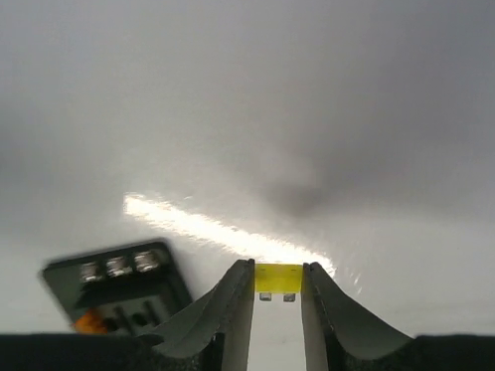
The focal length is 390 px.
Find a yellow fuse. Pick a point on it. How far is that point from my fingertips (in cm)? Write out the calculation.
Where the fingertips would meet: pixel (270, 269), depth ≈ 14.9 cm
Yellow fuse: pixel (278, 276), depth ≈ 14.3 cm
Ahead = object depth - fingertip depth = 14.3 - 14.9 = -0.6 cm
Right of the fingertips ≈ 0.3 cm
Down from the fingertips ≈ 0.2 cm
Distance = √(ahead² + right² + down²) = √((-0.6)² + 0.3² + 0.2²) = 0.7 cm
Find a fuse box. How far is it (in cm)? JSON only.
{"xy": [118, 289], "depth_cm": 18.0}
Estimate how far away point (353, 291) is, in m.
0.19
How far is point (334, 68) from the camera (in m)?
0.14
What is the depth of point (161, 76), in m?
0.14
